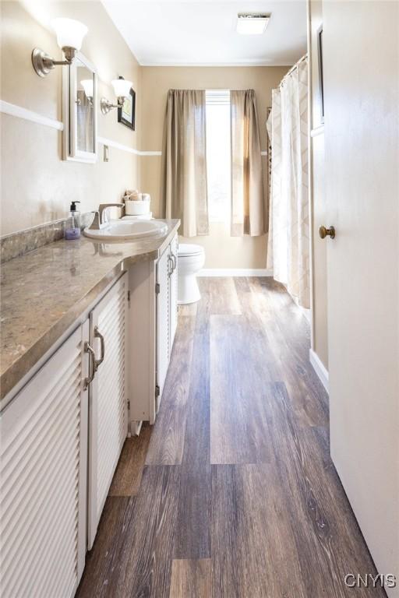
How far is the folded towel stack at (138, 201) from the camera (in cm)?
350.8
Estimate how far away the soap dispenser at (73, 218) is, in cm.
204.7
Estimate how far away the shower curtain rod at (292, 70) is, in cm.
284.4
